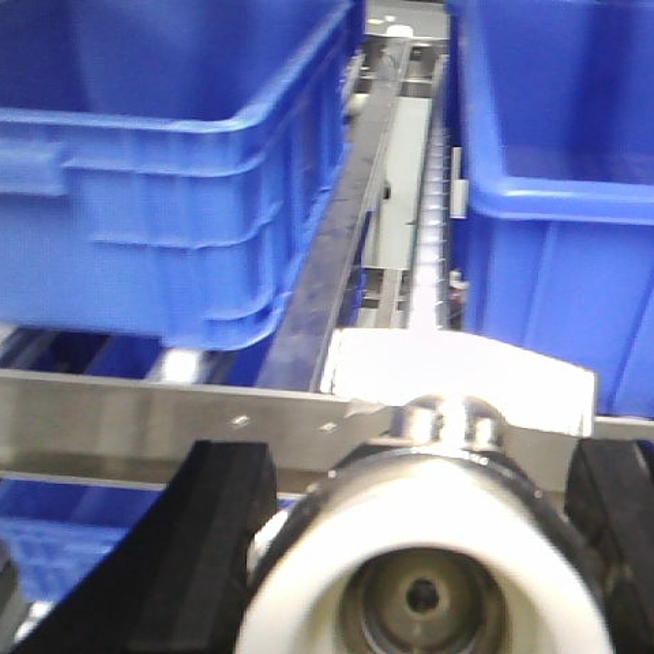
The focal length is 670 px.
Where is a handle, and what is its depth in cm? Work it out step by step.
Position in the image: (19, 166)
Endpoints: (24, 193), (28, 142)
Apparent size = sqrt((28 - 24)^2 + (193 - 142)^2) = 51 px
Physical size: about 3.0 cm
Depth = focal length * physical size / apparent size = 670 * 3.0 / 51 = 39.4 cm
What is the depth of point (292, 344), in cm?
45.5
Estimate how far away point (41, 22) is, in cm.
66.7
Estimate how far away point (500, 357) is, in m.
0.162
